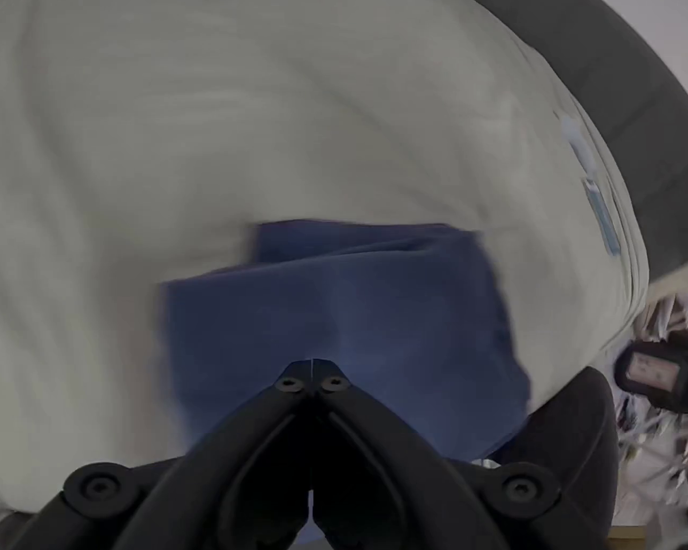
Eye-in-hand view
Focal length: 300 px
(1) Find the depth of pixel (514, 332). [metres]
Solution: 0.257 metres
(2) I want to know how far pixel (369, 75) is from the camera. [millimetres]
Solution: 265 millimetres
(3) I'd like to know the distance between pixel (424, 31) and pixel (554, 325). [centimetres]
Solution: 45.4 centimetres
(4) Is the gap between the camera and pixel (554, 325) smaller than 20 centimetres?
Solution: no
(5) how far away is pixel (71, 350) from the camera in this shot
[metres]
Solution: 0.118 metres
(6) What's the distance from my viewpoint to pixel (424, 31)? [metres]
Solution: 0.365 metres
